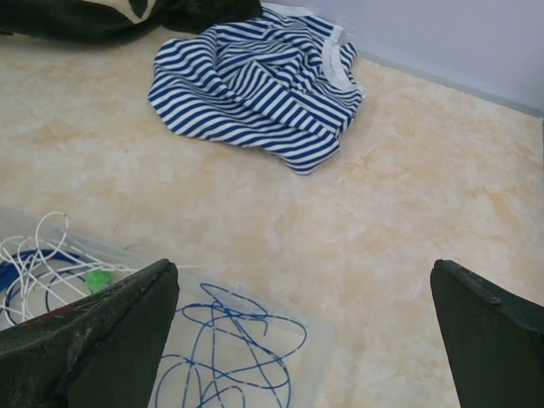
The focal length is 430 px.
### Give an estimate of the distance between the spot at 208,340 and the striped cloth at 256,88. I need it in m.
It's about 0.255 m.

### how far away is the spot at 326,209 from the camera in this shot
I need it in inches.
I'd say 17.7 in.

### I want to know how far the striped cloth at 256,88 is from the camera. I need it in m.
That's 0.456 m.

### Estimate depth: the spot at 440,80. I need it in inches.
Depth: 22.8 in.

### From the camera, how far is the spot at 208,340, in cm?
Close to 37.0 cm.

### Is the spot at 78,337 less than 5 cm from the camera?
no

